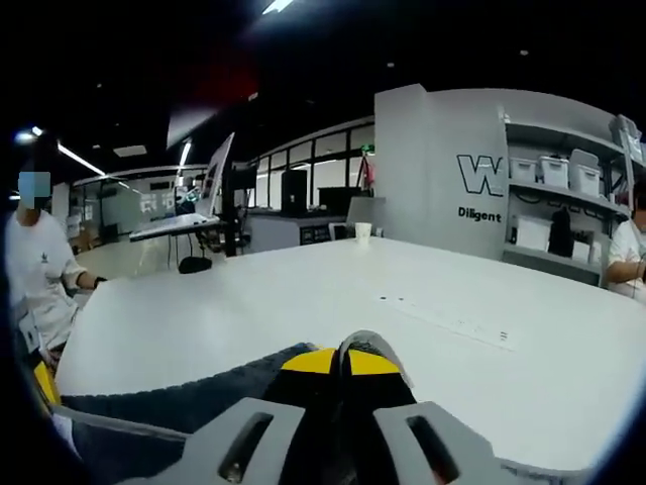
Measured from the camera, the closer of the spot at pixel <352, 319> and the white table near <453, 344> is the white table near <453, 344>.
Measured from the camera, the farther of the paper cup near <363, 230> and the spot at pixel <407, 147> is the spot at pixel <407, 147>.
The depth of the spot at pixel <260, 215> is 2.87 metres.
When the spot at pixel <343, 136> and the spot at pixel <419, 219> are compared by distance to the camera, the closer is the spot at pixel <419, 219>.
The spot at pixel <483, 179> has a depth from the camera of 2.17 metres.
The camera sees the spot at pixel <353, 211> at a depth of 2.76 metres.
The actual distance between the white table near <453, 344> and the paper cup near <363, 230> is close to 0.72 metres.
